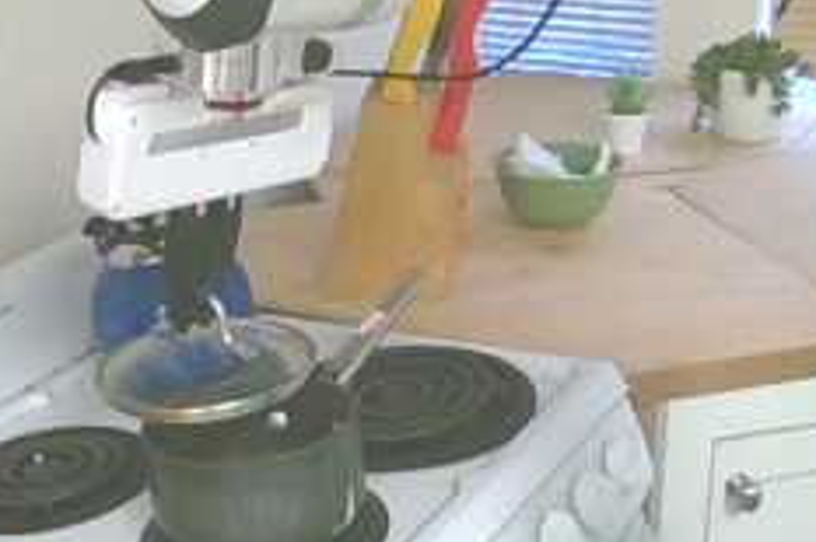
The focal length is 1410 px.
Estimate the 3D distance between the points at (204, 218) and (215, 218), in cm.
1.2
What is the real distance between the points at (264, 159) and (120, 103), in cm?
12.9
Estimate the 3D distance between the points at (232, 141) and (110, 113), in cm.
9.9
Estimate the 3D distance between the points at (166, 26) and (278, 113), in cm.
20.2
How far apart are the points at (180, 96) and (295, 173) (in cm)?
12.7
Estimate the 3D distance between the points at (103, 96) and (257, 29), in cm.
13.8
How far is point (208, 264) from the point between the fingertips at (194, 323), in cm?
5.1
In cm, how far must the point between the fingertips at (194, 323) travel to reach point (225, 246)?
6.2
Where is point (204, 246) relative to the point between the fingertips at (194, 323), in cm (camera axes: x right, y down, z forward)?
0.9, -5.1, -3.8
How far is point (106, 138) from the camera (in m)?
0.856
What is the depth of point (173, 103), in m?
0.874
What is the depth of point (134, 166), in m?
0.870
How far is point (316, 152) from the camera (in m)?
0.982
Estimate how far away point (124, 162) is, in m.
0.862
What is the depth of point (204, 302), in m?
0.969
